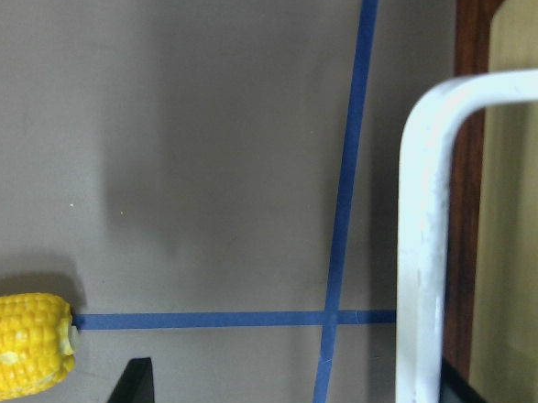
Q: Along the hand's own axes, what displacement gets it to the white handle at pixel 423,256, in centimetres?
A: Right 3.8 centimetres / up 4.9 centimetres / back 3.4 centimetres.
